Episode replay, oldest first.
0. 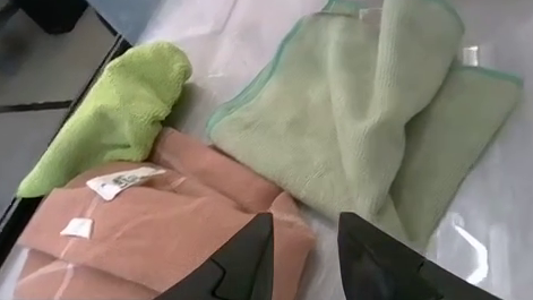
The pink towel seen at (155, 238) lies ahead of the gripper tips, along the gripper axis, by 9.4cm.
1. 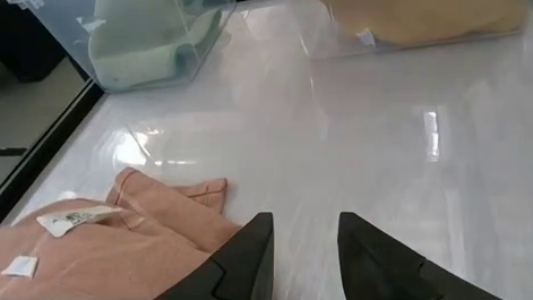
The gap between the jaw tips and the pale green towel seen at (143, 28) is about 37.7cm.
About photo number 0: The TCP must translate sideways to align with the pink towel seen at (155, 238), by 8.2cm left.
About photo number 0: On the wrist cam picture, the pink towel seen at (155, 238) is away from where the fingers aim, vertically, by 5.8cm down.
